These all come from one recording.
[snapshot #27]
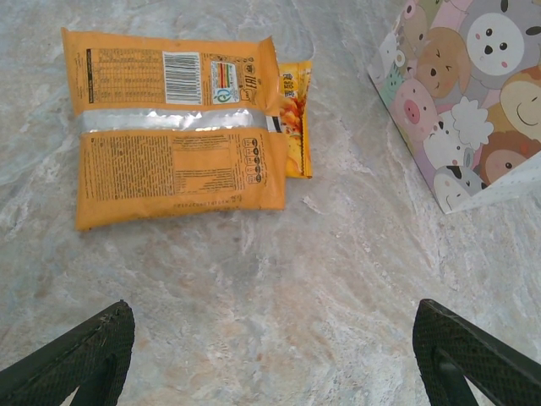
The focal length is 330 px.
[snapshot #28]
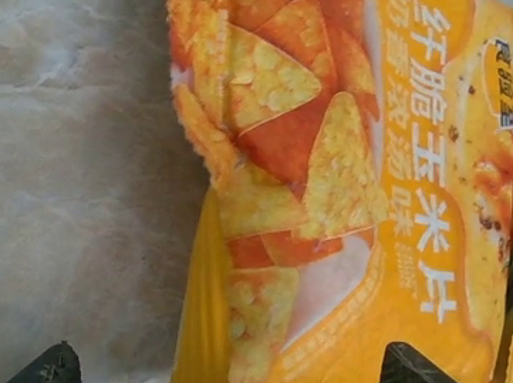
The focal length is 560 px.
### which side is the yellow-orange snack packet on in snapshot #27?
left

